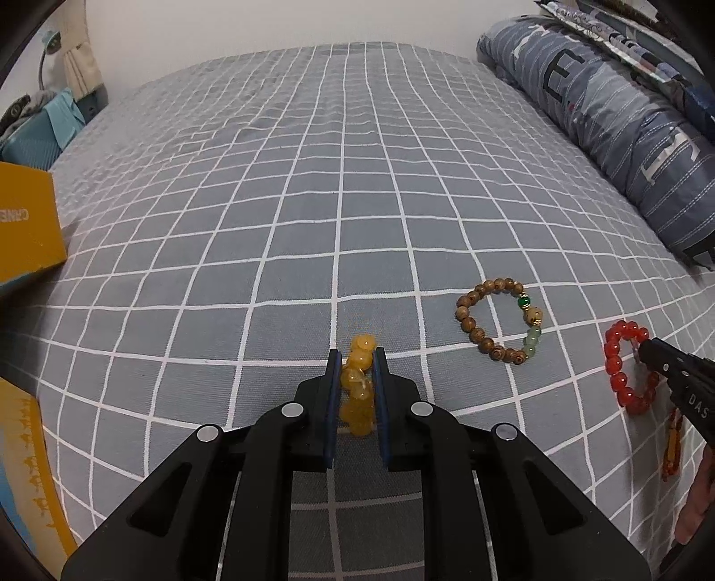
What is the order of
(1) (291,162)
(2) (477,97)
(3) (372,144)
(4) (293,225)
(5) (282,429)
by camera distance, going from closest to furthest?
(5) (282,429), (4) (293,225), (1) (291,162), (3) (372,144), (2) (477,97)

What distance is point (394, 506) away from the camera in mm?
93

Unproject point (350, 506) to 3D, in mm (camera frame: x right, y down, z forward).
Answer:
(-2, 93, 94)

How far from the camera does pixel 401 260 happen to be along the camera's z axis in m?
0.179

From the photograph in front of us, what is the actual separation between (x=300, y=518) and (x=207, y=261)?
171 millimetres

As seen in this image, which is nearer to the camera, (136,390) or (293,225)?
(136,390)

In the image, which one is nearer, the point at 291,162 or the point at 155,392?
the point at 155,392

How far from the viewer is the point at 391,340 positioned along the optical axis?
0.144 meters

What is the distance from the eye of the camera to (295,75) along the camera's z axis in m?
0.491

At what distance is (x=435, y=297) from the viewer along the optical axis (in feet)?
0.529

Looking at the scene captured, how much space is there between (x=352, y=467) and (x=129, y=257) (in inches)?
9.30

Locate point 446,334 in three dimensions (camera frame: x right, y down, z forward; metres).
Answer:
(0.051, 0.023, 0.147)

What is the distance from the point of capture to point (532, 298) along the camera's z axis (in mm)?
162

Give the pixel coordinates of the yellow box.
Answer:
(25,224)

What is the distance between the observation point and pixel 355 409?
105 millimetres

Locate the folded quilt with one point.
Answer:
(626, 130)

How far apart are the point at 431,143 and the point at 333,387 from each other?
330 mm

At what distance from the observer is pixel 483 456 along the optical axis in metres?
0.059

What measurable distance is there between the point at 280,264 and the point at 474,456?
0.154 metres
